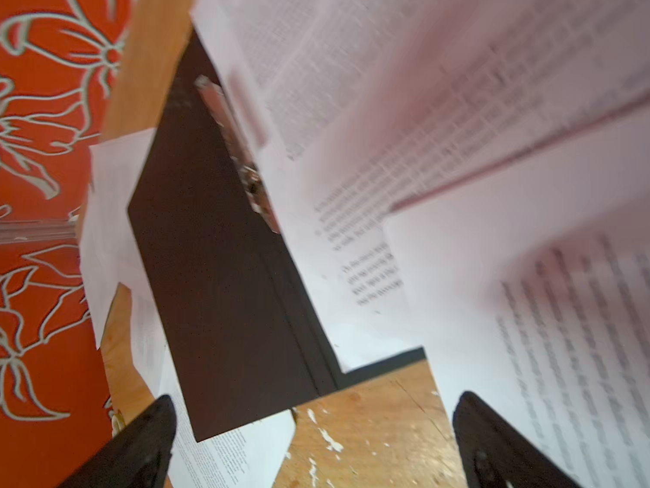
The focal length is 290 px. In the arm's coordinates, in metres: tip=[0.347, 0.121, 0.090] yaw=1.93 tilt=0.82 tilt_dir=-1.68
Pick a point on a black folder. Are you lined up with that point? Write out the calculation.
Black folder: pixel (256, 362)
Where the gripper would land if it went straight down: (413, 334)
Offset right in the image ≈ -0.134 m
Offset up in the image ≈ -0.063 m
Image right, in the arm's axes = (cos(yaw), sin(yaw)) = (cos(1.93), sin(1.93)) = (-0.352, 0.936)
Image up, in the arm's axes = (-sin(yaw), cos(yaw)) = (-0.936, -0.352)
Move = offset right · image right + offset up · image up = -0.134 · (-0.352, 0.936) + (-0.063) · (-0.936, -0.352) = (0.106, -0.103) m
Goal = tip + move = (0.347, 0.121) + (0.106, -0.103) = (0.453, 0.018) m
Distance to move = √(0.106² + (-0.103)²) = 0.148 m
Lined up (within 0.02 m)? 0.148 ≥ 0.02, so no
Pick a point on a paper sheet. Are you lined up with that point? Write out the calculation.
Paper sheet: pixel (570, 265)
Where the gripper would land if it went straight down: (413, 334)
Offset right in the image ≈ 0.057 m
Offset up in the image ≈ 0.041 m
Image right, in the arm's axes = (cos(yaw), sin(yaw)) = (cos(1.93), sin(1.93)) = (-0.352, 0.936)
Image up, in the arm's axes = (-sin(yaw), cos(yaw)) = (-0.936, -0.352)
Move = offset right · image right + offset up · image up = 0.057 · (-0.352, 0.936) + 0.041 · (-0.936, -0.352) = (-0.058, 0.039) m
Goal = tip + move = (0.347, 0.121) + (-0.058, 0.039) = (0.289, 0.160) m
Distance to move = √((-0.058)² + 0.039²) = 0.070 m
Lined up (within 0.02 m)? 0.070 ≥ 0.02, so no
